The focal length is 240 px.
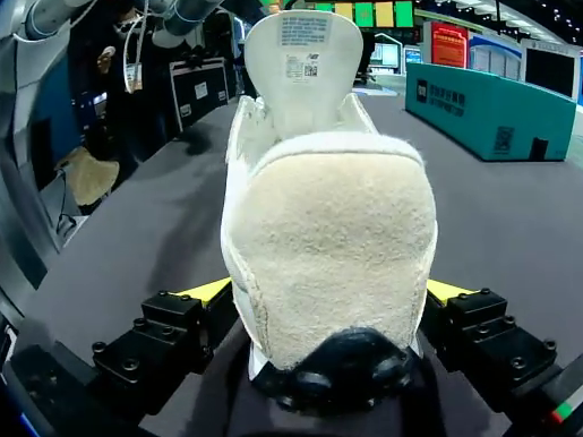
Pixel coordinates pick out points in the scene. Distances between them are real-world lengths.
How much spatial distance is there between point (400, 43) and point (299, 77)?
286.53 inches

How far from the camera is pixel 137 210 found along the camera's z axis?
27.2cm

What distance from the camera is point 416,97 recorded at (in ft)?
1.588

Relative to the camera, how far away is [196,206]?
26.4cm

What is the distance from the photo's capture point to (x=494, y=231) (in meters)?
0.168

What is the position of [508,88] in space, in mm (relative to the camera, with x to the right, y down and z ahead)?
(311, -184, 201)

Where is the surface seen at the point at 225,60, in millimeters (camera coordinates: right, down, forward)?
(-842, -1812, 2314)

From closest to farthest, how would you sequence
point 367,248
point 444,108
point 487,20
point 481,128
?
point 367,248 → point 481,128 → point 444,108 → point 487,20

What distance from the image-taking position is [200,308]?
0.080m

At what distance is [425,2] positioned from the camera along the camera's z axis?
4.012 meters

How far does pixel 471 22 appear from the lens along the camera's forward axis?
377.4 cm

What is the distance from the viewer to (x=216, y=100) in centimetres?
233.7

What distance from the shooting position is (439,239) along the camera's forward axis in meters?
0.177

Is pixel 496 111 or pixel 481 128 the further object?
pixel 481 128

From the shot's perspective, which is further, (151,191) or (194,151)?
(194,151)

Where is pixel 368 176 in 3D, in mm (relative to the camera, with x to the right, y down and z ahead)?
(18, -10, 53)

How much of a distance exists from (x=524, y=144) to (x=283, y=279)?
18.01 inches

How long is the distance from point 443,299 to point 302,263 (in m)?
0.061

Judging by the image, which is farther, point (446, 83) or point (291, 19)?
point (446, 83)

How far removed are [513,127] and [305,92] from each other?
35.4cm

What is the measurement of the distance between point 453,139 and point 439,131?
46mm

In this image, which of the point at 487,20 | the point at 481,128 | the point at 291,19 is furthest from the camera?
the point at 487,20

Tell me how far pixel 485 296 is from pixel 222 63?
2956 mm
